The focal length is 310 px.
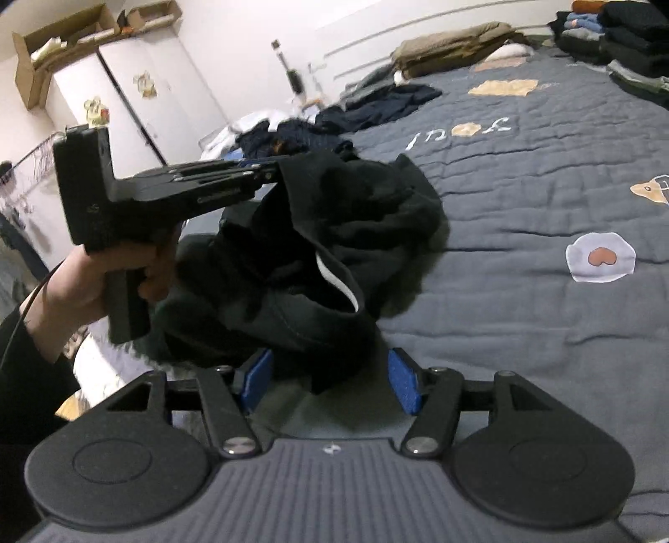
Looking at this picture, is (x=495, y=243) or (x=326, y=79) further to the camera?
(x=326, y=79)

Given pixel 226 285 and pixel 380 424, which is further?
pixel 226 285

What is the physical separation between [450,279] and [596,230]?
15.6 cm

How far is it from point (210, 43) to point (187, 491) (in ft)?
9.381

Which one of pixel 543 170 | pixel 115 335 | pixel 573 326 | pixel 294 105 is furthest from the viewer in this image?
pixel 294 105

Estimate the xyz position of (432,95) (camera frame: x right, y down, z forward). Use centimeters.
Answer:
(31.6, -57.8, 81.2)

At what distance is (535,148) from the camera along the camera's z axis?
1.172 feet

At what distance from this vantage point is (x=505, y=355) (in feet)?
0.586

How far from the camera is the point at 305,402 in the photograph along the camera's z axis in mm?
221

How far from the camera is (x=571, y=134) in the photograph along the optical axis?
335 millimetres

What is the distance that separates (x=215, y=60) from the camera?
77.91 inches

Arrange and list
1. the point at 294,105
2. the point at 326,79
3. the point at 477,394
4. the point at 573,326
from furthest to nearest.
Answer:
the point at 294,105 → the point at 326,79 → the point at 573,326 → the point at 477,394

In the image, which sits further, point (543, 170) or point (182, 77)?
point (182, 77)

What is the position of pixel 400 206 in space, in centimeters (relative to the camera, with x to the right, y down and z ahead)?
(6.4, -6.9, 27.8)

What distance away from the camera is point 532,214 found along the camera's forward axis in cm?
26.2

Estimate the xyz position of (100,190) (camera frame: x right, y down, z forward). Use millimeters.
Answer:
(-136, -54, 142)

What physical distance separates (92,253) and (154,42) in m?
2.804

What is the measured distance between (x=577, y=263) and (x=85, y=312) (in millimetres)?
383

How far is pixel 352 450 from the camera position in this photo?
55mm

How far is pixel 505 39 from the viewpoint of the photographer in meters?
0.950

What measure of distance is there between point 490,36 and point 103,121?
93.15 inches

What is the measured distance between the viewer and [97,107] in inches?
56.89

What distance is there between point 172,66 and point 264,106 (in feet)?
2.991
